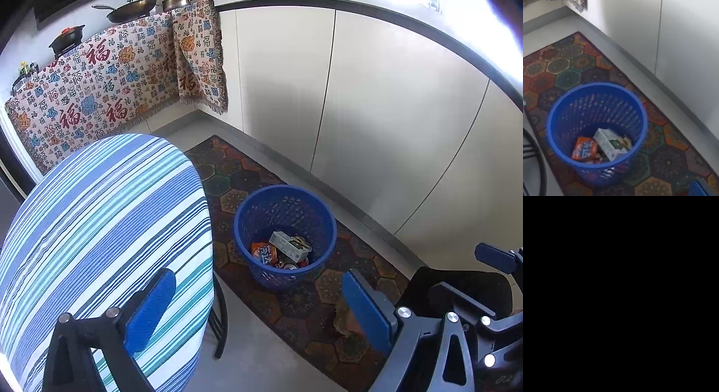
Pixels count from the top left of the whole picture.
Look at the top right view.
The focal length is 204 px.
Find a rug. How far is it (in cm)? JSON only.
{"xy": [647, 187], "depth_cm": 65.6}
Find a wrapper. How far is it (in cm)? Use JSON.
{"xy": [584, 149], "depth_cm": 67.4}
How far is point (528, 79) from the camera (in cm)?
95.7
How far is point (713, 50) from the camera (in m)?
0.412
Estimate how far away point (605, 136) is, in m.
0.666
